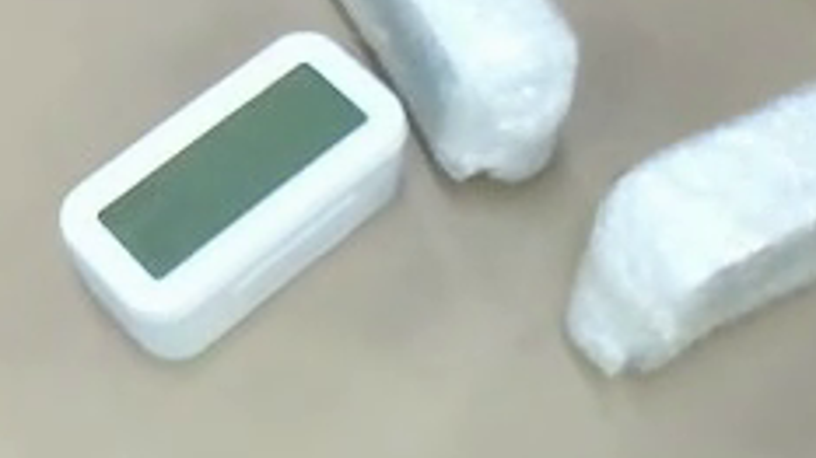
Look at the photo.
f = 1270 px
the white clock at (x=229, y=187) actual length:
0.140 m
width of the white clock at (x=229, y=187) in scene:
0.081 m
